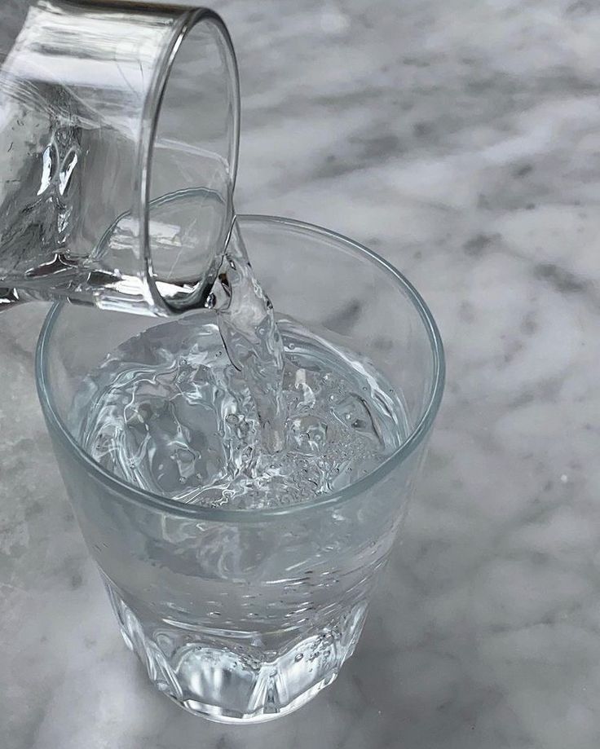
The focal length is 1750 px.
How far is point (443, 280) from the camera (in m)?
0.53
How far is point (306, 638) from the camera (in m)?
0.42
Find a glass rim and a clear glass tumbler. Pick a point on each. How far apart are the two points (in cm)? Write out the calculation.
Glass rim: pixel (266, 512), depth ≈ 35.7 cm
Clear glass tumbler: pixel (261, 562), depth ≈ 37.2 cm
Gap in the image plane ≈ 1.2 cm
Depth gap = 37.2 - 35.7 = 1.5 cm
Total distance = √(gap in the image plane² + depth gap²) = √(1.2² + 1.5²) = 1.9 cm
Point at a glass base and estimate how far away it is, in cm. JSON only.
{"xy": [238, 665], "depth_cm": 42.4}
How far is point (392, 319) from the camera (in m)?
0.42
